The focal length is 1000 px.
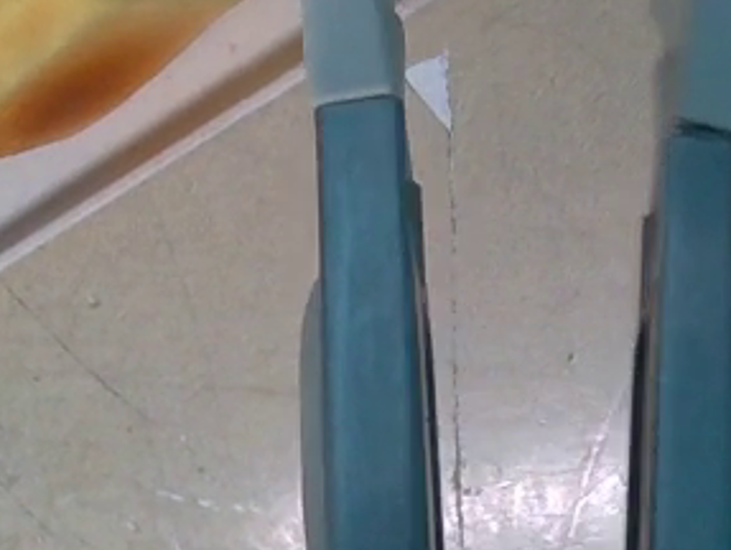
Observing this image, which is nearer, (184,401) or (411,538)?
(411,538)

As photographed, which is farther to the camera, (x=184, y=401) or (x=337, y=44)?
(x=184, y=401)

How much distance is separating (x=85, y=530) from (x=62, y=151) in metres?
0.099

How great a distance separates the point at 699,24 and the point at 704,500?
38 millimetres

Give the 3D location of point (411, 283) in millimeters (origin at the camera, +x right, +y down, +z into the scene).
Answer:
(4, 1, 77)

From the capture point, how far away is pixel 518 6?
0.622ft

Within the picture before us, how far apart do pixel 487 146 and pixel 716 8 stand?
119mm

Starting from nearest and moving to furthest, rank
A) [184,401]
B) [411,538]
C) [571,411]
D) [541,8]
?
[411,538] < [541,8] < [571,411] < [184,401]

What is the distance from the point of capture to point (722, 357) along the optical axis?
0.075 metres

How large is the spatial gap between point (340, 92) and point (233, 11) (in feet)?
0.444

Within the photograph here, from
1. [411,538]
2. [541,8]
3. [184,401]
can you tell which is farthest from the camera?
[184,401]

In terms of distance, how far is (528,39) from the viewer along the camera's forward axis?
0.625ft

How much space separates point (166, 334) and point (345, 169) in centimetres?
16.9

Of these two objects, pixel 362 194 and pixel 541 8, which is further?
pixel 541 8

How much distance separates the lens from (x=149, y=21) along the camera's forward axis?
17.4cm

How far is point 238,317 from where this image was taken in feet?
0.759

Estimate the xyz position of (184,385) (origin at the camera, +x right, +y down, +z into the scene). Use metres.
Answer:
(-0.042, 0.026, 0.242)

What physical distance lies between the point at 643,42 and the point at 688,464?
0.414 ft

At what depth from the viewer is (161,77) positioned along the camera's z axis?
0.217m

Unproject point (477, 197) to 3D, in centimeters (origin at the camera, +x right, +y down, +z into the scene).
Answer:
(2.3, -1.5, 20.3)

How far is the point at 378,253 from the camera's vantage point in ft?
0.251

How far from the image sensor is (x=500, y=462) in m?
0.218

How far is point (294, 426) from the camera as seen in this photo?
0.235m
